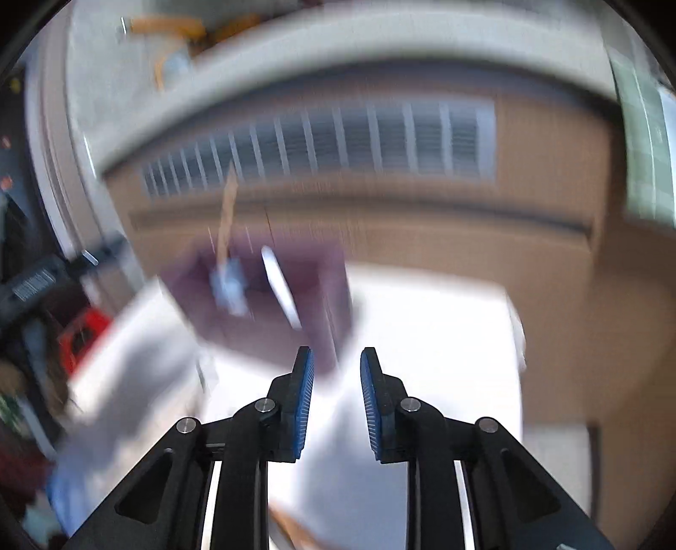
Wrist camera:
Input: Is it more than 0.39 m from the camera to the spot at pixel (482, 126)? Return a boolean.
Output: False
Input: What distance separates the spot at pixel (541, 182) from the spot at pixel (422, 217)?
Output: From the spot at pixel (541, 182) to the spot at pixel (422, 217) it is 0.15 m.
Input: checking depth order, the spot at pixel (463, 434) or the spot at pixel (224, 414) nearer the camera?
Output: In this photo, of the spot at pixel (463, 434) and the spot at pixel (224, 414), the one closer to the camera is the spot at pixel (463, 434).
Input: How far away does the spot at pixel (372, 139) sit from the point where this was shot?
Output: Relative to the camera, the spot at pixel (372, 139) sits at a depth of 0.25 m.
